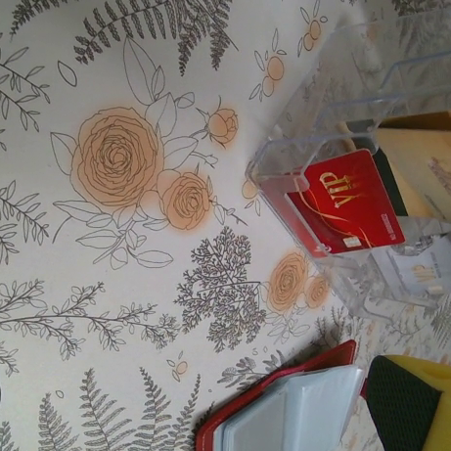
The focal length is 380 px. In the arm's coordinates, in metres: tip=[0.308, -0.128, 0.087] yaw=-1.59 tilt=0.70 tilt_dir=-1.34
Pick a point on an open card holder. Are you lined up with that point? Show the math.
Open card holder: at (288, 423)
Spot straight below the gripper: (61, 283)
Error right in the image: about 0.146 m
Error up in the image: about -0.147 m
Image right, in the arm's axes = (cos(yaw), sin(yaw)) = (cos(-1.59), sin(-1.59)) = (-0.019, -1.000)
Image up, in the arm's axes = (-sin(yaw), cos(yaw)) = (1.000, -0.019)
Move = error right * image right + error up * image up = 0.146 * (-0.019, -1.000) + (-0.147) * (1.000, -0.019) = (-0.150, -0.143) m
Goal = tip + move = (0.308, -0.128) + (-0.150, -0.143) = (0.158, -0.271) m
Length of the move = sqrt((-0.150)^2 + (-0.143)^2) = 0.207 m
Lined up (within 0.02 m)? 0.207 >= 0.02, so no
